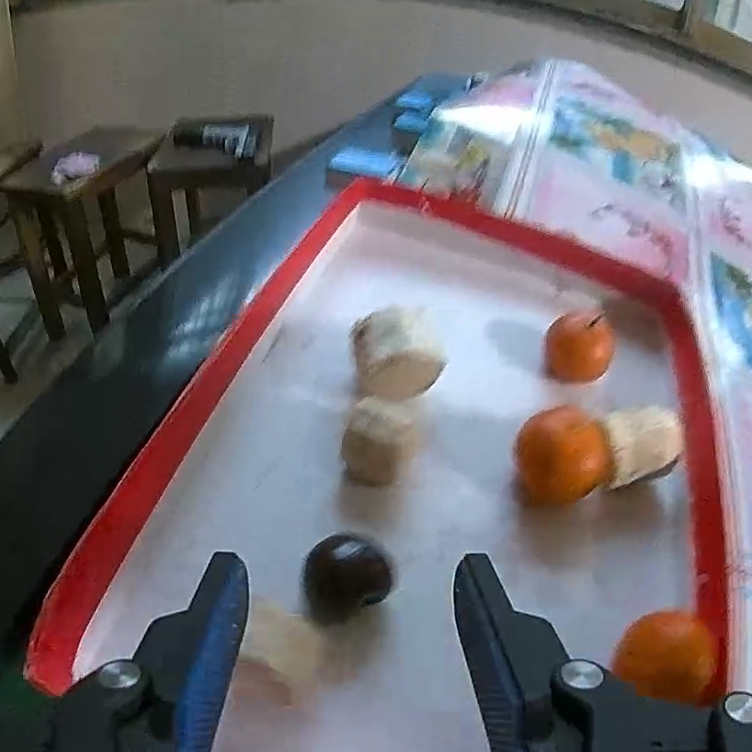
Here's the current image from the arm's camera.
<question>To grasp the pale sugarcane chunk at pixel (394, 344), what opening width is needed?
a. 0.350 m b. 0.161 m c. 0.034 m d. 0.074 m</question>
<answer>c</answer>
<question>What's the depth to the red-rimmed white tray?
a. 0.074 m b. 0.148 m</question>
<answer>b</answer>
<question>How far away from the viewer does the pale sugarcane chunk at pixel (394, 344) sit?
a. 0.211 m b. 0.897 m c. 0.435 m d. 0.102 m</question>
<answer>a</answer>
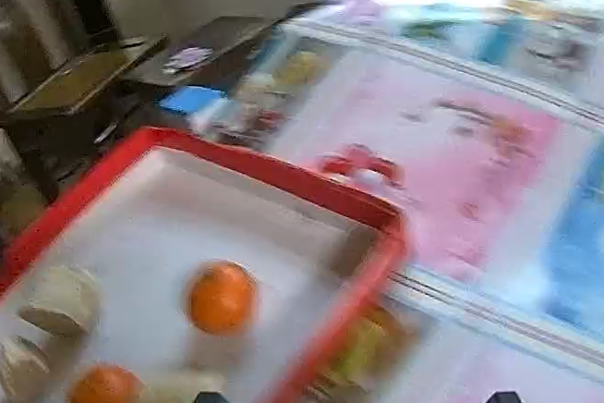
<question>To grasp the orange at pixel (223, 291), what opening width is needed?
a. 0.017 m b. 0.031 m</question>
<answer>b</answer>
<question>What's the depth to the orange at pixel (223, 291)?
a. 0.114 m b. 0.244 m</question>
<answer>b</answer>
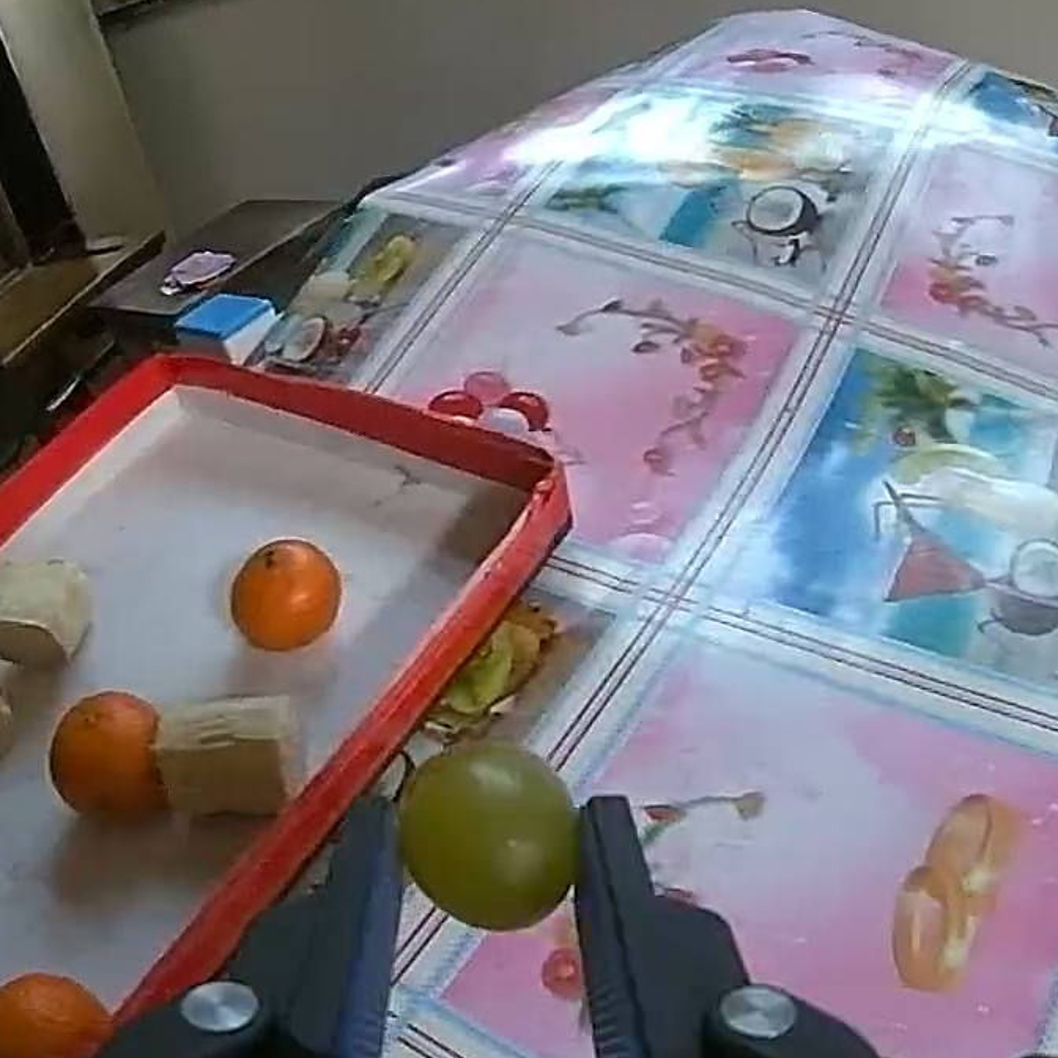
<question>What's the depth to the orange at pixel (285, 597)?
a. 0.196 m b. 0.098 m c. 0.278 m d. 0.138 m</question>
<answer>c</answer>
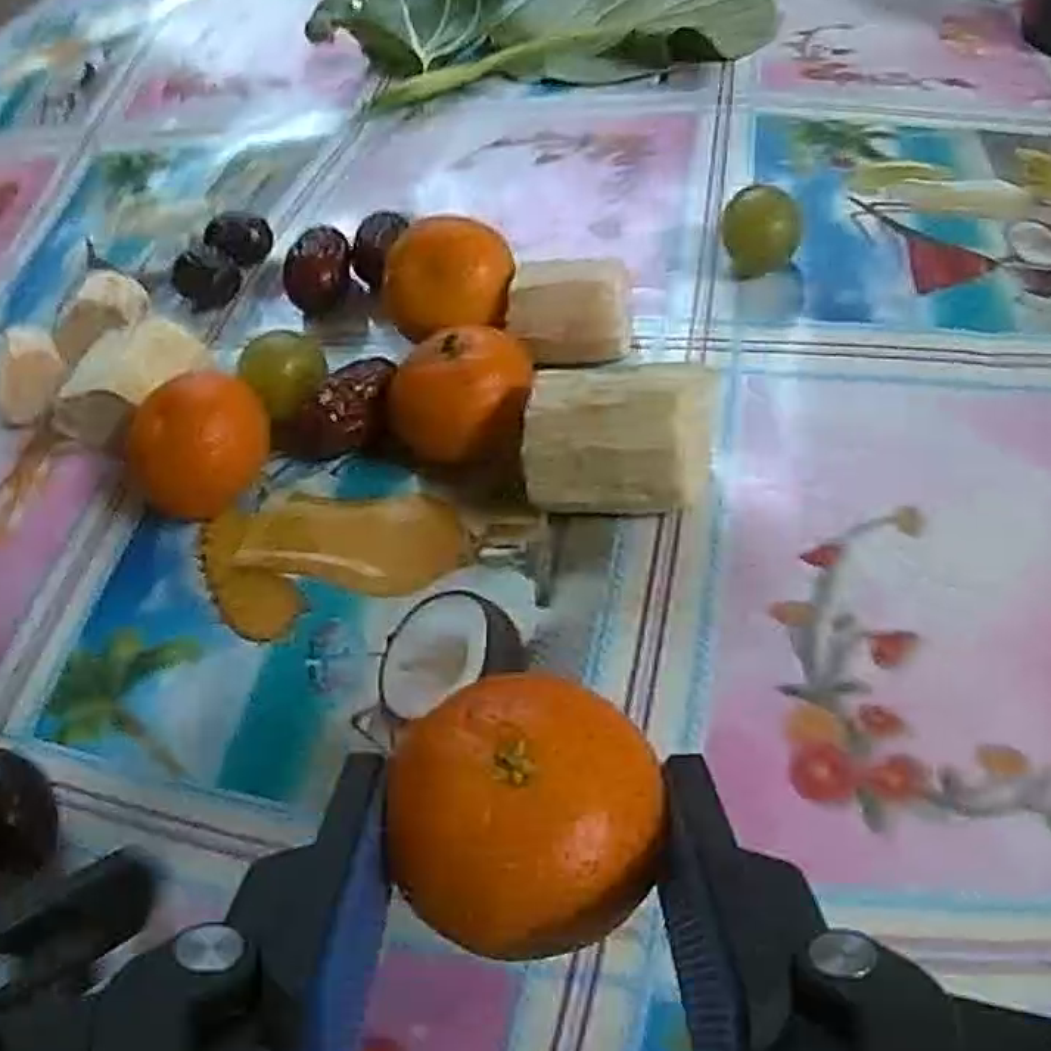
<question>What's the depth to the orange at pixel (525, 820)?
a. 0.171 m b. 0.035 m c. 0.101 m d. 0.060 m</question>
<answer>c</answer>
